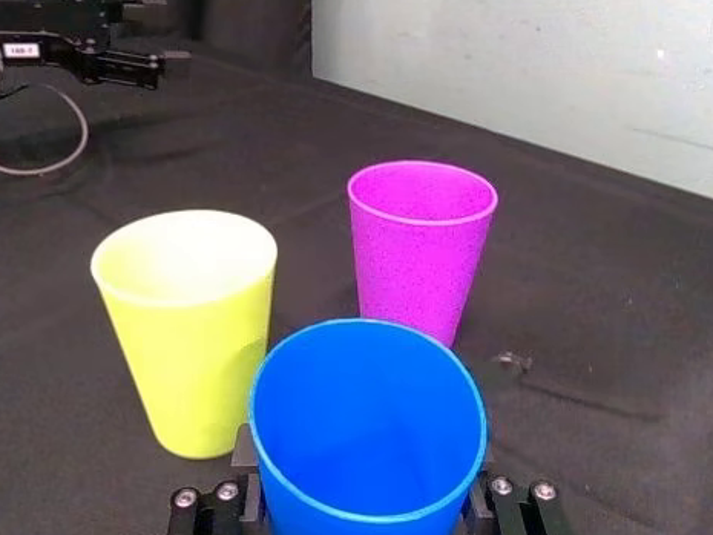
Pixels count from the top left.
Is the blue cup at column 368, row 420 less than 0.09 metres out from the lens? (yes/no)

No.

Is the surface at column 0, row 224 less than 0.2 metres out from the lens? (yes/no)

No.

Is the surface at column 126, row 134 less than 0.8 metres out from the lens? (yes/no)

Yes.

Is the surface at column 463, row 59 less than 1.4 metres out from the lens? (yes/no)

Yes.

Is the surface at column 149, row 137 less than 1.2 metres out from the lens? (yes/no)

Yes.

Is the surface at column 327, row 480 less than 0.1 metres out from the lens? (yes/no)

No.

